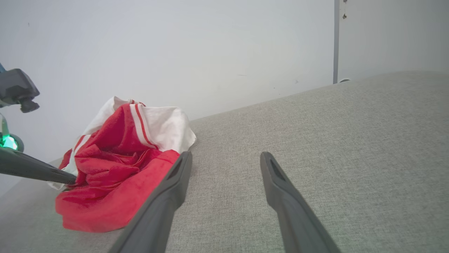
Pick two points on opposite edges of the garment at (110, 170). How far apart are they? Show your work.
Physical size ≈ 18.7 cm
Edges: (64, 227), (162, 107)
Size in the image = √((162 − 64)² + (227 − 107)²) = 155 px
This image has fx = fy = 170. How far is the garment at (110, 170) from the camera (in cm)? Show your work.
Depth = focal length × physical size ÷ size in the image = 170 × 18.7 ÷ 155 = 20.5 cm
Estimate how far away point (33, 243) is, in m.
0.223
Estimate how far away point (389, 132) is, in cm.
19.4
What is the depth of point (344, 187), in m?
0.158
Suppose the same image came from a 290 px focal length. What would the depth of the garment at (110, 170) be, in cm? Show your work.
Depth = focal length × physical size ÷ size in the image = 290 × 18.7 ÷ 155 = 35.0 cm
